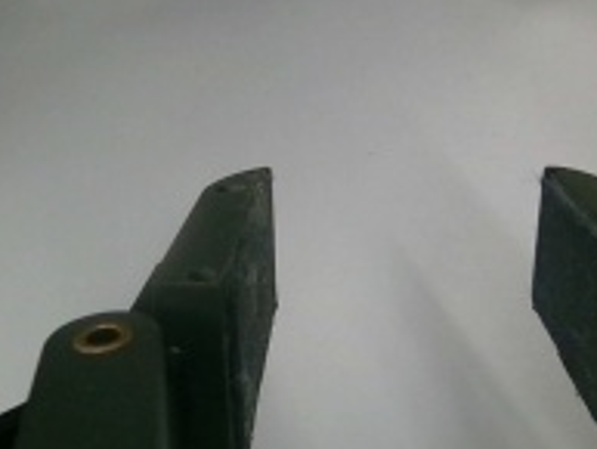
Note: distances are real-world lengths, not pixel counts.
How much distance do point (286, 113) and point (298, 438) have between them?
9.6 centimetres

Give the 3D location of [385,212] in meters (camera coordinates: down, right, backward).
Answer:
(-0.003, 0.023, -0.178)

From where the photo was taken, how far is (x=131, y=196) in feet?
0.686

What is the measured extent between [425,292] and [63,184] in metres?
0.124

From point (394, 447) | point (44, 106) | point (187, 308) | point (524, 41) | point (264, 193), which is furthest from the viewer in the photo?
point (44, 106)

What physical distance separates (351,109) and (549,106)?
0.057 m

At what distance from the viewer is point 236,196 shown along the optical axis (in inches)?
3.78

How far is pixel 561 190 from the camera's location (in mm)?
92

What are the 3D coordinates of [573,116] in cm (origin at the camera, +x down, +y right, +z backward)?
(-2.9, 7.4, -17.4)

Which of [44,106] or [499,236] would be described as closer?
[499,236]

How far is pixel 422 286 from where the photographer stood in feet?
0.540

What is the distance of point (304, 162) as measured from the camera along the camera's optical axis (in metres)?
0.194

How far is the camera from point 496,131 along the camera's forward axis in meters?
0.179

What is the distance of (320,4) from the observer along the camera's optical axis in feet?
0.736

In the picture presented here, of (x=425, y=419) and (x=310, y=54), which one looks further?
(x=310, y=54)

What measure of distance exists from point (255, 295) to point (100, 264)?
12.4 centimetres

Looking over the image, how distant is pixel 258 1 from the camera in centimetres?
23.5

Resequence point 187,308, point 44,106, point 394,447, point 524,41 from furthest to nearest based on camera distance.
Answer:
1. point 44,106
2. point 524,41
3. point 394,447
4. point 187,308

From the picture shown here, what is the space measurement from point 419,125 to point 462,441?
86 millimetres

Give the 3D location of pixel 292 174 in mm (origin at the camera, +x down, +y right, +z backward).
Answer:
(-14, -1, -194)

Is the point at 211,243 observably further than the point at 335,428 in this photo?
No

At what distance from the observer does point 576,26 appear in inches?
7.41

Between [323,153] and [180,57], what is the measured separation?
7.2 centimetres
